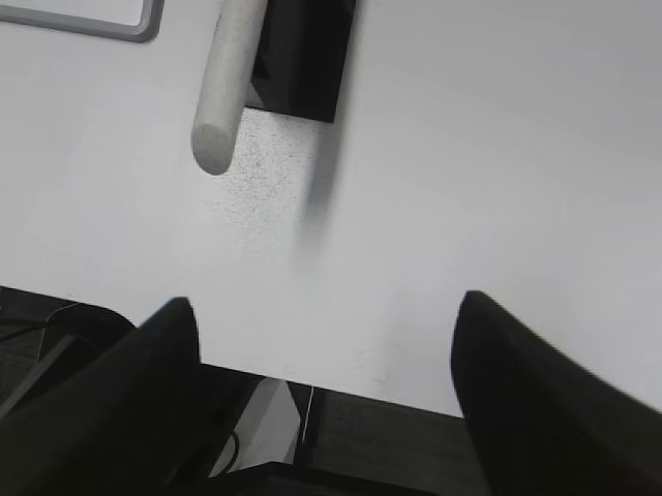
Between point (482, 362) and point (338, 347), which is further from where the shot was taken?
a: point (482, 362)
b: point (338, 347)
b: point (338, 347)
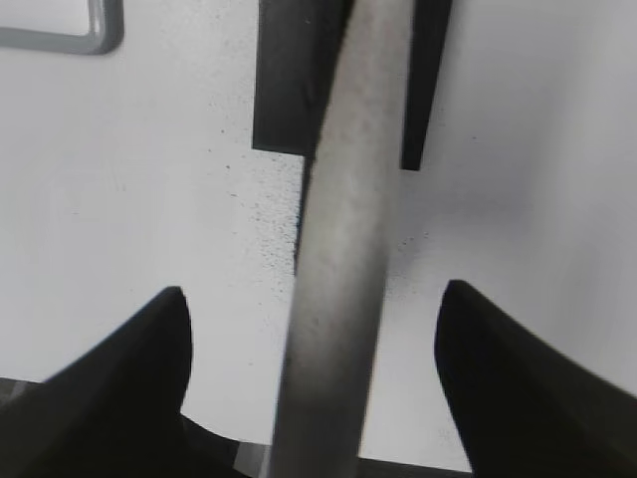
Between point (159, 103) and point (198, 452), which is further from where the shot was taken?
a: point (159, 103)
b: point (198, 452)
b: point (198, 452)
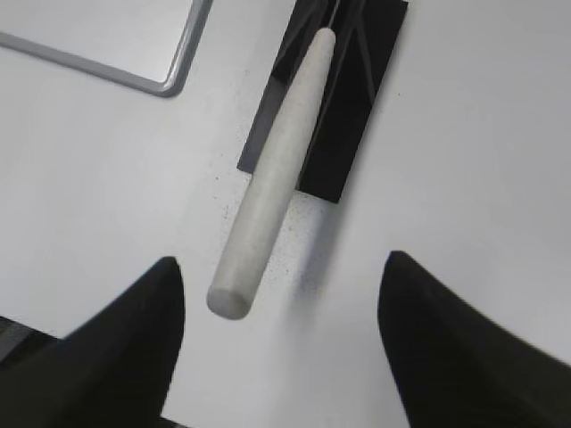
Between point (187, 18) and point (48, 377), which is further from where the shot was taken?
a: point (187, 18)
b: point (48, 377)
a: point (187, 18)
